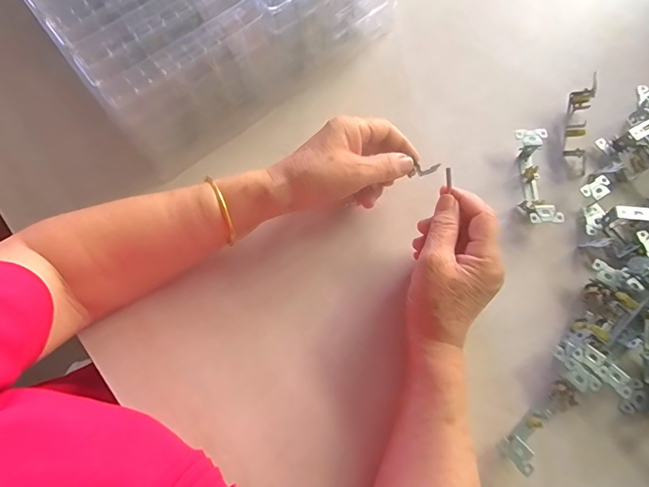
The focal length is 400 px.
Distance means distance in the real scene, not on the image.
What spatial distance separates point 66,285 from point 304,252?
0.696 feet

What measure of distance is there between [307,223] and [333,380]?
0.161 metres

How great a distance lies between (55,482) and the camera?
0.207 meters

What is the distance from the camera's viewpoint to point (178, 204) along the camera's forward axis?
35.3cm

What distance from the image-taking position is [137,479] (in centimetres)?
23.4

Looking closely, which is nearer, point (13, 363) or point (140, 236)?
point (13, 363)

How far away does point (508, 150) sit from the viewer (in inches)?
17.71

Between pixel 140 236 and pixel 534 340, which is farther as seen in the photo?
pixel 534 340

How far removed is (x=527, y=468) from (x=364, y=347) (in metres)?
0.168

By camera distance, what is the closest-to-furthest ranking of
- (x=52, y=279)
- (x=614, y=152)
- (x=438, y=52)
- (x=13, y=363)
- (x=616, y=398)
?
(x=13, y=363) < (x=52, y=279) < (x=616, y=398) < (x=614, y=152) < (x=438, y=52)

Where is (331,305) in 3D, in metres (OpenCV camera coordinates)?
(0.007, 0.062, 0.401)

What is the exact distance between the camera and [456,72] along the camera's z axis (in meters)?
0.492

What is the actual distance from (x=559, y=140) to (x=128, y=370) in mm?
510

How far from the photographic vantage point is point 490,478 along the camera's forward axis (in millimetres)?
350

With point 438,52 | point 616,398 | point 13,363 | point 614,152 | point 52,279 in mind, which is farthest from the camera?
point 438,52

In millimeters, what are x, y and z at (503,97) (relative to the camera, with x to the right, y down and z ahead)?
(212, -173, 478)

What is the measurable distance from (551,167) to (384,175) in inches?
8.23

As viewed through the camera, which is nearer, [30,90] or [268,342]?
[268,342]

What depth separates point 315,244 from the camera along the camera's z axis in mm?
423

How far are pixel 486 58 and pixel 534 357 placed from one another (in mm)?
356

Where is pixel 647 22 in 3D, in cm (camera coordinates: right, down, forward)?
(40.6, -27.8, 50.3)

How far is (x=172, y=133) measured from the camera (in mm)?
417

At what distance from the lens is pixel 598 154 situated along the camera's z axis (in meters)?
0.439
